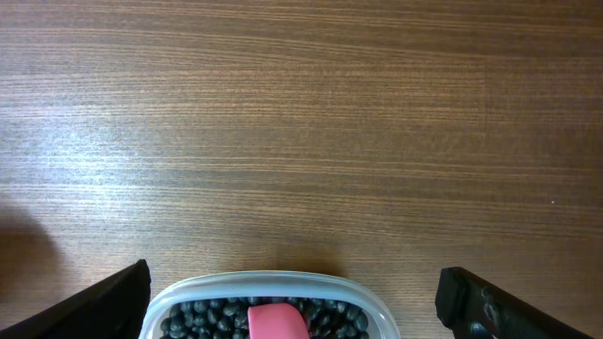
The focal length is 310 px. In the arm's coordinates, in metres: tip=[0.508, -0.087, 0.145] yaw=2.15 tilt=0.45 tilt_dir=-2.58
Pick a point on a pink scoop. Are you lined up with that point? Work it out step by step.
Pink scoop: pixel (276, 320)
Spot straight below the gripper: (297, 216)
Error right in the picture ≈ -0.013 m
Error up in the picture ≈ -0.056 m
Picture right, in the arm's axes = (cos(yaw), sin(yaw)) = (cos(2.15), sin(2.15)) = (-0.547, 0.837)
Picture up, in the arm's axes = (-sin(yaw), cos(yaw)) = (-0.837, -0.547)
Move = error right × picture right + error up × picture up = -0.013 × (-0.547, 0.837) + (-0.056) × (-0.837, -0.547) = (0.054, 0.020) m
New position = tip + move = (0.508, -0.087) + (0.054, 0.020) = (0.562, -0.067) m
Distance to move = √(0.054² + 0.020²) = 0.058 m
Lined up (within 0.02 m)? 0.058 ≥ 0.02, so no
